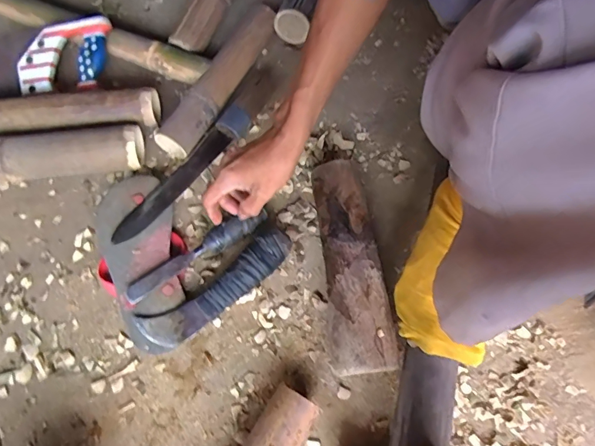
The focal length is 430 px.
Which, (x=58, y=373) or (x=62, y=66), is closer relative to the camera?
(x=58, y=373)

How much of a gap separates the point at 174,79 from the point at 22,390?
460 millimetres

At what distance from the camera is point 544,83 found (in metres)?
0.150

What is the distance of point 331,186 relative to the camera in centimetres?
54.6

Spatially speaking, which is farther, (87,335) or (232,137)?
(232,137)

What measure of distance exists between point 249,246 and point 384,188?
0.210 m

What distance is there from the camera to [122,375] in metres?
0.495

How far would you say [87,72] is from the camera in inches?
24.17

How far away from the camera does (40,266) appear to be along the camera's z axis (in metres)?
0.539

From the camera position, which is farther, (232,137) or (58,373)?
(232,137)

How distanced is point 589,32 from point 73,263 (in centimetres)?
56.5

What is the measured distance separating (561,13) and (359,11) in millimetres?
290

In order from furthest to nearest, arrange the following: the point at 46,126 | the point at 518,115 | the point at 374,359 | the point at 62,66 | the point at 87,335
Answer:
the point at 62,66 → the point at 46,126 → the point at 87,335 → the point at 374,359 → the point at 518,115

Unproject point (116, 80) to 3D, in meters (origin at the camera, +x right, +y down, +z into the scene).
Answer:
(-0.279, -0.220, 0.652)

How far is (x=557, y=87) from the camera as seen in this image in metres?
0.146

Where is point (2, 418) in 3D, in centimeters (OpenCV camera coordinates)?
(-33.5, 22.1, 46.8)

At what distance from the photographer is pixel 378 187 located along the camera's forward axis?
2.011 ft

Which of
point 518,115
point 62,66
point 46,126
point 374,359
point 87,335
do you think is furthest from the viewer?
point 62,66

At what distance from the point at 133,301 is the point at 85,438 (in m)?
0.156

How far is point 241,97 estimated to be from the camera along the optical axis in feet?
2.046

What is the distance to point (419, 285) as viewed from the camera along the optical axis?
47.2 centimetres

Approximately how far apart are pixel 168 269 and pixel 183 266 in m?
0.020

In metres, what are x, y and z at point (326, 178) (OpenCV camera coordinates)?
(0.036, -0.056, 0.552)
